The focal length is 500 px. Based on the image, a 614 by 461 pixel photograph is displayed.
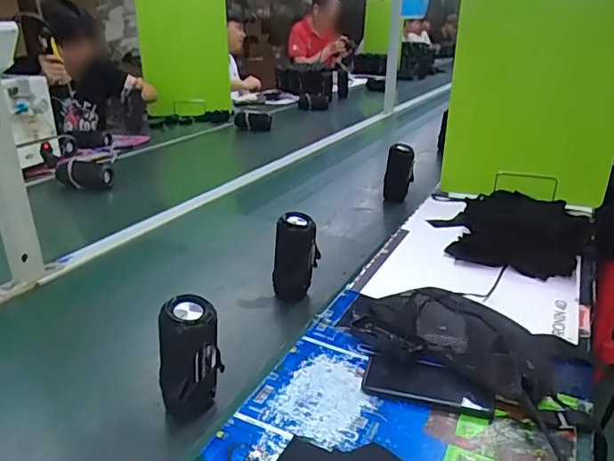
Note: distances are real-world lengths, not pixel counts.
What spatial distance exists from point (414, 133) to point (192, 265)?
140.7 cm

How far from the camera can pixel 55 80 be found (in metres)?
1.505

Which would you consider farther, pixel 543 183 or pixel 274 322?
pixel 543 183

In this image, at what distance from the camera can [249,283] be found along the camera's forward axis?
0.916 meters

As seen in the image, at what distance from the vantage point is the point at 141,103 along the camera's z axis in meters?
1.597

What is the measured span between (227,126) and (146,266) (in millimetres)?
961

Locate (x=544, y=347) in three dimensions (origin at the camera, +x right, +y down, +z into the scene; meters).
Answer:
(0.335, 0.165, 0.712)

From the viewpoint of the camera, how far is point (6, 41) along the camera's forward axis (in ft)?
3.960

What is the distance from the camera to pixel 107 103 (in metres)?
1.756

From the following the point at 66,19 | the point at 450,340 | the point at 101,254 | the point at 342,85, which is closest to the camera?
the point at 450,340

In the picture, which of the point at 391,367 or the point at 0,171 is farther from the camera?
the point at 0,171

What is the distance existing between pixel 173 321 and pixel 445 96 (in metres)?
1.990

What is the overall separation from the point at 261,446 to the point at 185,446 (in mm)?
90

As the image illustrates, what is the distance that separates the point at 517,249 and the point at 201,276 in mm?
633

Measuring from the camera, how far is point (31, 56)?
1.456 m

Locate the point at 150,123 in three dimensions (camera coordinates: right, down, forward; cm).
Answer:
(-58.6, -40.2, 189.0)

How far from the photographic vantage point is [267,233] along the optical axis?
3.699 ft

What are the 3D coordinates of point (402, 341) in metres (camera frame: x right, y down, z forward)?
(0.136, 0.157, 0.715)

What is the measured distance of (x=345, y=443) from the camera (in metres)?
0.569

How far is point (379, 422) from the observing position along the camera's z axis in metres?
0.596

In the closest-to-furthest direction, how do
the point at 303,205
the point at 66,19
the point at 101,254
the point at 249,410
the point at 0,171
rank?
the point at 249,410 → the point at 0,171 → the point at 101,254 → the point at 303,205 → the point at 66,19

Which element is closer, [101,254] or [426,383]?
[426,383]

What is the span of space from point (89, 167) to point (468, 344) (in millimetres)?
1011
